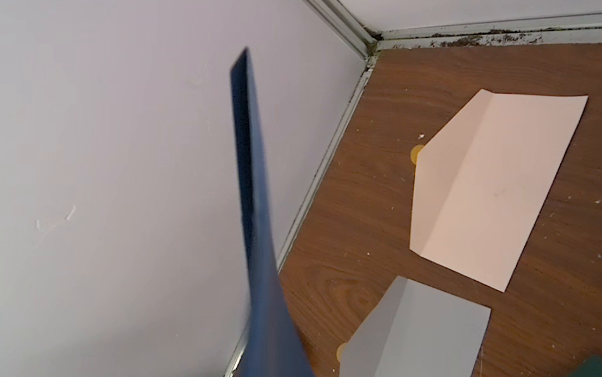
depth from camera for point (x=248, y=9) 687 mm
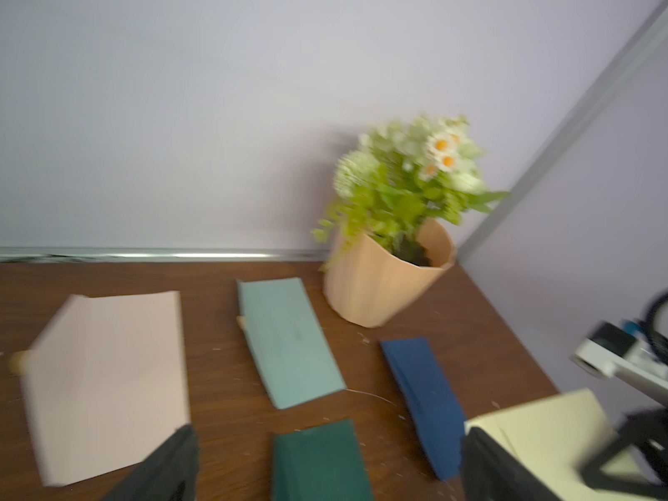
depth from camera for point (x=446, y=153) 315 mm
